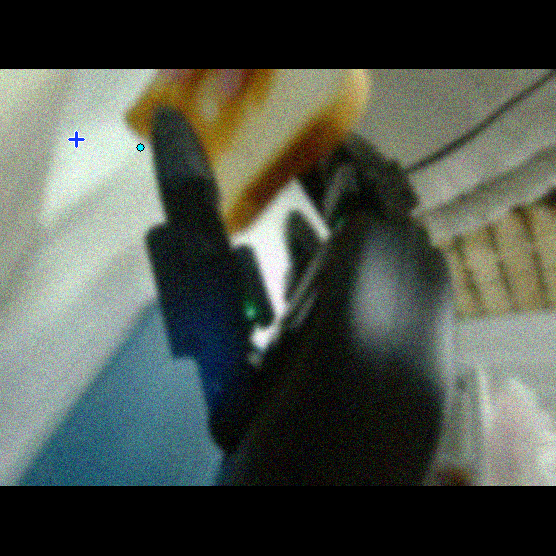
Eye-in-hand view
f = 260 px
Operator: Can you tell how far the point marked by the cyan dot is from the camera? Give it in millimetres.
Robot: Around 269 mm.
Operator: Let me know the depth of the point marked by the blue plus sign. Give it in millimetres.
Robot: Around 227 mm.
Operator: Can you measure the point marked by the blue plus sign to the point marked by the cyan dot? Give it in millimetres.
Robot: Around 57 mm.
